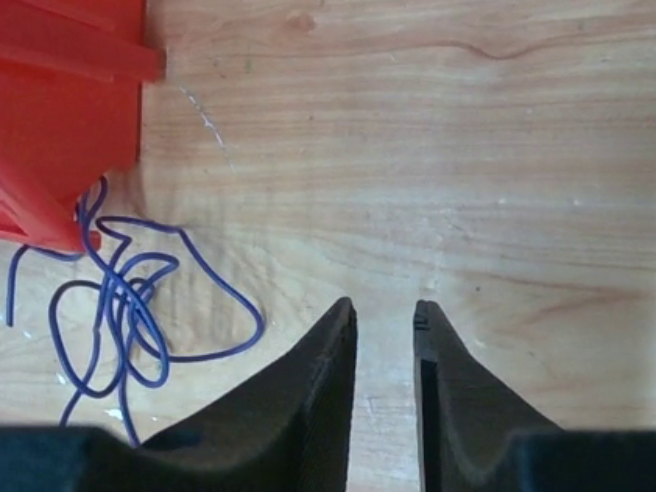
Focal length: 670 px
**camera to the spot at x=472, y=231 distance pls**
0.175 m

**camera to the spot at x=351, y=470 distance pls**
0.195 m

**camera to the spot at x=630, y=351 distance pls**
0.157 m

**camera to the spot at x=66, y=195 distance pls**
0.196 m

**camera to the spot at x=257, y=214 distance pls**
0.206 m

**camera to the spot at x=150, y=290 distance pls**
0.224 m

